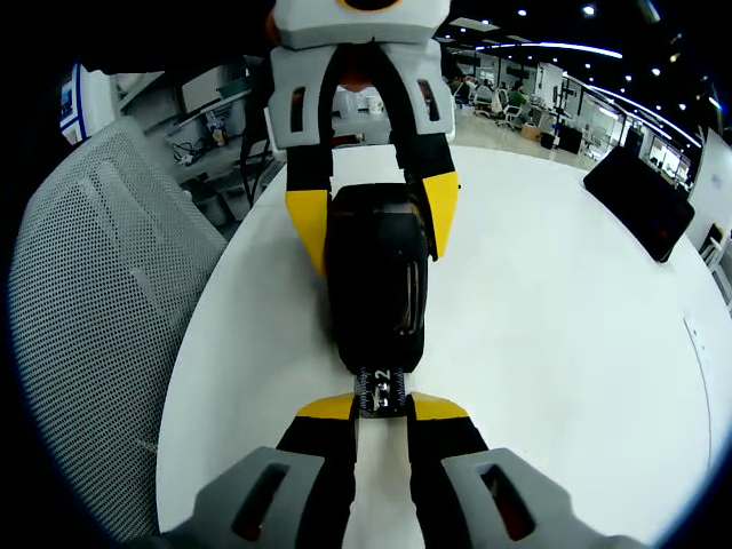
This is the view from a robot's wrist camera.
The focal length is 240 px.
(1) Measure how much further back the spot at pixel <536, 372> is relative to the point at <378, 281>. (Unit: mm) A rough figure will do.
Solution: around 28mm
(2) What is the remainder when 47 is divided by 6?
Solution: 5
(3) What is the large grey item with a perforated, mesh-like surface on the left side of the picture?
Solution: A mesh chair back
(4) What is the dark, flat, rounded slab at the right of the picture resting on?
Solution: The dark slab is resting on the white table.
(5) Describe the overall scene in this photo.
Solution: Two grippers with yellow-tipped fingers work over a white table, one holding a black tape measure and the other gripping the end of its strip. A grey mesh chair is on the left and a dark slab sits on the right of the table. Behind them is a large open office with people seated and bright ceiling lights.
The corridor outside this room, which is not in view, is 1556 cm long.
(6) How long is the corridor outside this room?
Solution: The corridor is 1556 cm long.
